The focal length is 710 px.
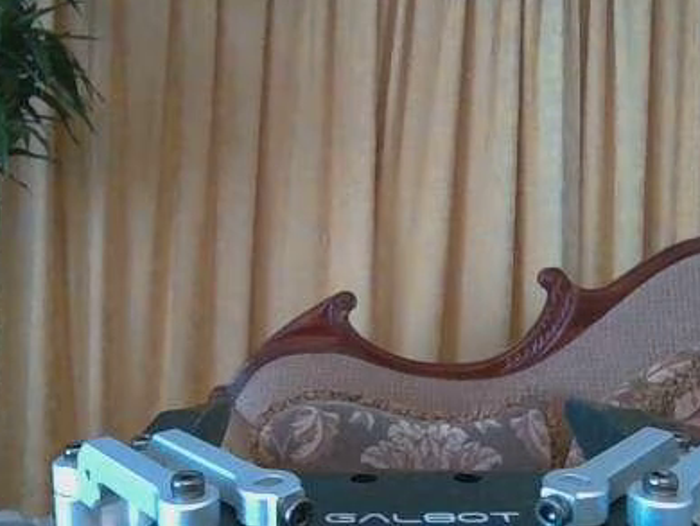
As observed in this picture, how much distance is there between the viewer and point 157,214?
94.99 inches

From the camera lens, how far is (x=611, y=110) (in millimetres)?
2421

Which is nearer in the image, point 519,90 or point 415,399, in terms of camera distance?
point 415,399

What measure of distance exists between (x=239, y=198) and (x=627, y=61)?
1.417 metres

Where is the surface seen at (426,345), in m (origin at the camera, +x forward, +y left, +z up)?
(2.427, -0.261, -0.281)

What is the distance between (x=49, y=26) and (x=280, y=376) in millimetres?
1470

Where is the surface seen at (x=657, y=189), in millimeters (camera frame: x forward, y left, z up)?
(2446, -1077, 258)

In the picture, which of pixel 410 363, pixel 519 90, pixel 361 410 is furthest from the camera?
pixel 519 90

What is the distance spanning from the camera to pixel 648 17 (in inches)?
94.87

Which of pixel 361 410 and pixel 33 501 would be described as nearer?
pixel 361 410

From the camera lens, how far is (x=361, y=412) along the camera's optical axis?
1.639 meters

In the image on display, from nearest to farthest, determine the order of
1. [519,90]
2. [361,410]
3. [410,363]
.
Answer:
[361,410] < [410,363] < [519,90]

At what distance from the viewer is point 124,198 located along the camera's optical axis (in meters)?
2.407

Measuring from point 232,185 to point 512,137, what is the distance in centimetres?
96.6

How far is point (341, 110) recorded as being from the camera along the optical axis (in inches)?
94.60

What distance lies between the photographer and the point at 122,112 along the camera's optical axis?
94.30 inches

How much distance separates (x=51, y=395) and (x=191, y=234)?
0.715m

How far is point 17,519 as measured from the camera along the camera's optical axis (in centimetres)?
244.7

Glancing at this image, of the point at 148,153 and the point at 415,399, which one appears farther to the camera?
the point at 148,153

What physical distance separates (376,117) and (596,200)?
81.7 cm

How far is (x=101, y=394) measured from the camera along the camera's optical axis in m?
2.380

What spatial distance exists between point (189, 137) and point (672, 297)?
62.48 inches

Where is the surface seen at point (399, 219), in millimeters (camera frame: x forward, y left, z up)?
(2437, -170, 149)
